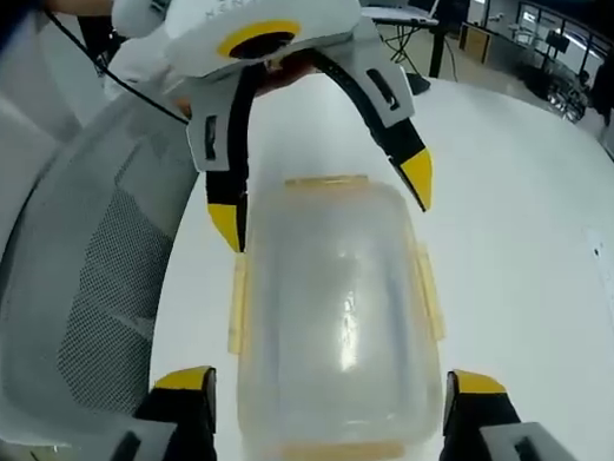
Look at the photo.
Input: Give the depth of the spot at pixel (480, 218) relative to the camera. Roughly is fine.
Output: 23 cm.
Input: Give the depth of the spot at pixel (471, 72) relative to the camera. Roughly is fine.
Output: 222 cm.
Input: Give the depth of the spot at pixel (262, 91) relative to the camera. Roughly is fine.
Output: 15 cm.
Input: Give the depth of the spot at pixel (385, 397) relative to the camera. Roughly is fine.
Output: 14 cm.
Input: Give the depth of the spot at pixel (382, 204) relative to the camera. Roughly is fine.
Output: 25 cm.
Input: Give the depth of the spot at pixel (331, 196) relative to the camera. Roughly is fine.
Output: 26 cm.
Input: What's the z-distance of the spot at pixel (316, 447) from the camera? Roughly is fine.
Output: 12 cm.
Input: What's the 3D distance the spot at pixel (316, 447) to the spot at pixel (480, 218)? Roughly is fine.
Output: 28 cm.
